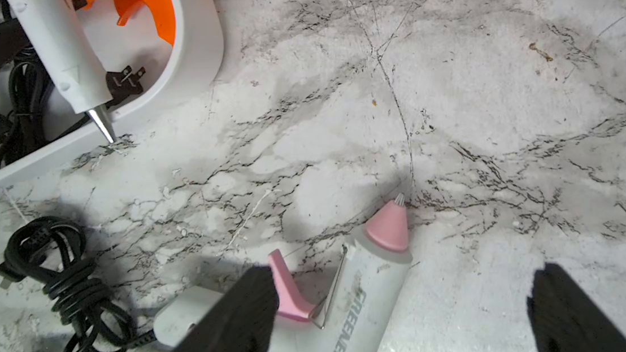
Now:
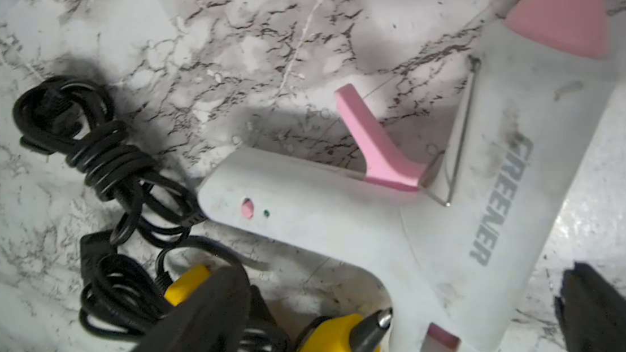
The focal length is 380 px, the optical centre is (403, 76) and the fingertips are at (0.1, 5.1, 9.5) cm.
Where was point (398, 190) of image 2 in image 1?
[296, 320]
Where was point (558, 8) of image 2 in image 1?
[384, 226]
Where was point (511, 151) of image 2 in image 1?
[356, 297]
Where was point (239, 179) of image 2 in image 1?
[190, 309]
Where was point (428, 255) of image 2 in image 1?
out of view
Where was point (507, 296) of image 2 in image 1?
out of view
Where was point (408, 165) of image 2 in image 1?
[304, 304]
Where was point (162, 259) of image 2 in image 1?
out of view
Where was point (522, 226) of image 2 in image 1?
[360, 341]
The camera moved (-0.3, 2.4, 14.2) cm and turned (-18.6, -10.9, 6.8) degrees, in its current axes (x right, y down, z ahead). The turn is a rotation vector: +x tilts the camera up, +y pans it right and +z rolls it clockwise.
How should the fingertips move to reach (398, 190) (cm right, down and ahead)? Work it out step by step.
In image 1: (296, 320)
Lens distortion: small, but non-square pixels can throw off triangulation
Estimated depth ≈ 14.4 cm
Right of the camera ≈ -0.2 cm
Down from the camera ≈ 4.0 cm
Offset = (right, down, depth) - fingertips = (-0.2, 4.0, 14.4) - (0.1, 5.1, 9.5) = (-0.3, -1.1, 4.9) cm
Between the fingers? no
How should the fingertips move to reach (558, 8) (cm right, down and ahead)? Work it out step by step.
In image 1: (384, 226)
Lens distortion: small
Corrected for the turn = (384, 226) rotated by (18.6, 10.9, -6.8) degrees = (466, 93)
Parallax in x = 466 - 558 = -92 px
Pixels from centre = 466 - 403 = 63 px
Depth = (focal length * move right - pixels from centre * move ahead) / parallax = (380 * (-0.3) - 63 * 14.2) / (-92) = (-114 - 894.6) / (-92) = -1008.6 / (-92) = 11.0 cm
Right of the camera ≈ 4.5 cm
Down from the camera ≈ -1.8 cm
Offset = (right, down, depth) - fingertips = (4.5, -1.8, 11.0) - (0.1, 5.1, 9.5) = (4.4, -6.9, 1.5) cm
Between the fingers? no
